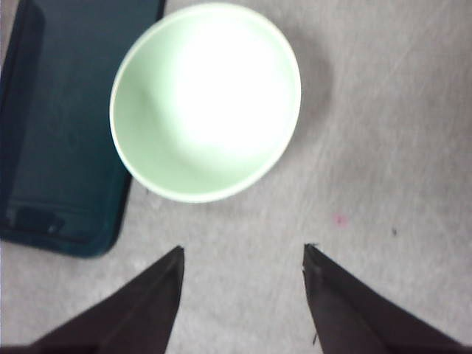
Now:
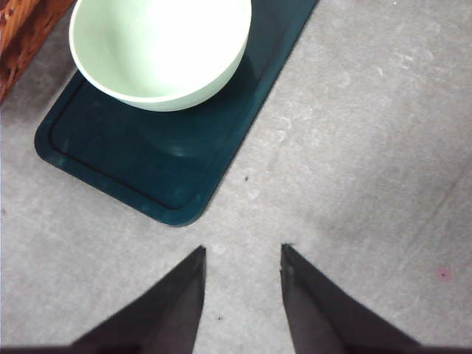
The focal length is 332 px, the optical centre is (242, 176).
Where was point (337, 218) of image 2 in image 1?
[234, 200]
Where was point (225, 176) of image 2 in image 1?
[129, 194]
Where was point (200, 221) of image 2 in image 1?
[117, 245]
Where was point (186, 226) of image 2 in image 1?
[107, 254]
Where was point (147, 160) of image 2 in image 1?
[58, 206]
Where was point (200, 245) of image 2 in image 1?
[124, 266]
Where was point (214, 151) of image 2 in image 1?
[112, 177]
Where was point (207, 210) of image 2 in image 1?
[121, 233]
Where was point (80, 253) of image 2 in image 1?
[30, 305]
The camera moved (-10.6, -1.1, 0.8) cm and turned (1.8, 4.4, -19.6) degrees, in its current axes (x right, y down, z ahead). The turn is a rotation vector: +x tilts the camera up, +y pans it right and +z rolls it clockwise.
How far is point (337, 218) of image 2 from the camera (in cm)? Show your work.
Same point in image 1: (234, 200)
Lens distortion: small
Without the rotation = (234, 200) rotated by (-1.8, -4.4, 19.6) degrees = (199, 202)
Shift in x = 199 - 337 = -138 px
Pixels from centre = 199 - 242 = -43 px
Depth = (focal length × move right - pixels from centre × move ahead) / shift = (332 × (-10.6) - (-43) × 0.8) / (-138) = (-3519.2 - (-34.4)) / (-138) = -3484.8 / (-138) = 25.3 cm
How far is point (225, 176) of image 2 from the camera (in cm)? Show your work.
Same point in image 1: (129, 194)
Lens distortion: small
Without the rotation = (129, 194) rotated by (-1.8, -4.4, 19.6) degrees = (99, 160)
Shift in x = 99 - 225 = -126 px
Pixels from centre = 99 - 242 = -143 px
Depth = (focal length × move right - pixels from centre × move ahead) / shift = (332 × (-10.6) - (-143) × 0.8) / (-126) = (-3519.2 - (-114.4)) / (-126) = -3404.8 / (-126) = 27.0 cm
